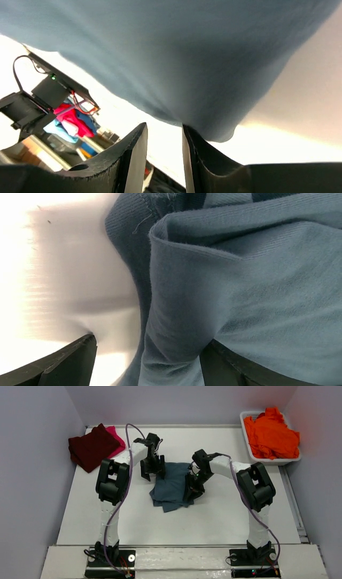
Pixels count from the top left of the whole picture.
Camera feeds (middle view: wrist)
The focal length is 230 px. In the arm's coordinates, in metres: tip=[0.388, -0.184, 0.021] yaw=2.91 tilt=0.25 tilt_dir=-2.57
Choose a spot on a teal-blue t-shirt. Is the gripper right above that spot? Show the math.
Teal-blue t-shirt: pixel (248, 286)
Where the gripper would land: (146, 338)
Gap right in the picture ≈ 0.047 m
Gap up in the picture ≈ 0.048 m
Picture right, in the arm's axes = (cos(yaw), sin(yaw)) = (cos(2.91), sin(2.91)) = (-0.973, 0.230)
Picture up, in the arm's axes = (-sin(yaw), cos(yaw)) = (-0.230, -0.973)
Move = gap right × picture right + gap up × picture up = 0.047 × (-0.973, 0.230) + 0.048 × (-0.230, -0.973) = (-0.057, -0.036) m
Target = tip + move = (0.388, -0.184) + (-0.057, -0.036) = (0.331, -0.220) m
Distance to move = √((-0.057)² + (-0.036)²) = 0.067 m
Lined up (within 0.02 m)? 0.067 ≥ 0.02, so no
